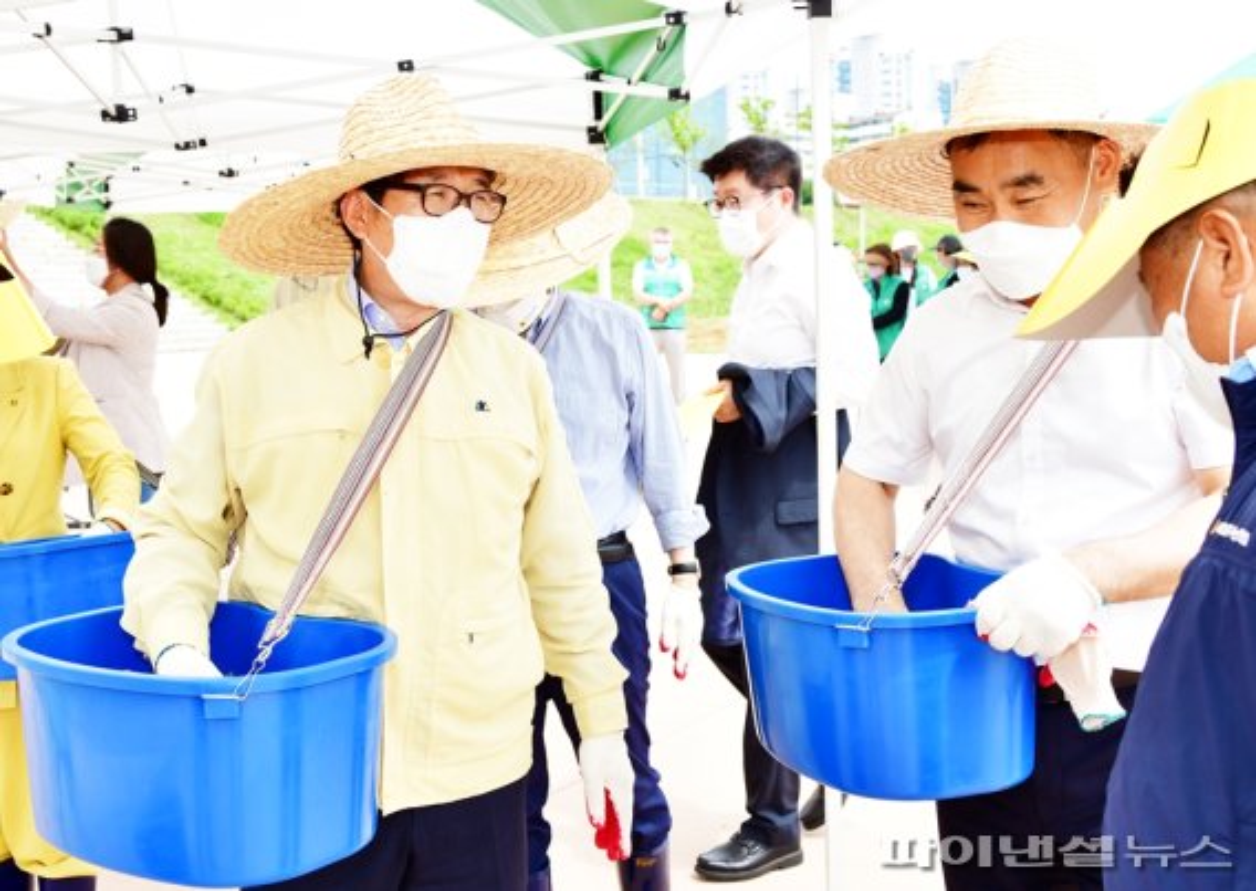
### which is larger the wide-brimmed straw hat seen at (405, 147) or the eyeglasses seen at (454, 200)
the wide-brimmed straw hat

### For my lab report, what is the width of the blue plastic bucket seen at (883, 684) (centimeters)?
37 centimetres

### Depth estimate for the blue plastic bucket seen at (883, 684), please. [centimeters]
204 centimetres

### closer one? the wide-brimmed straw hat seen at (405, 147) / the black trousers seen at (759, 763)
the wide-brimmed straw hat

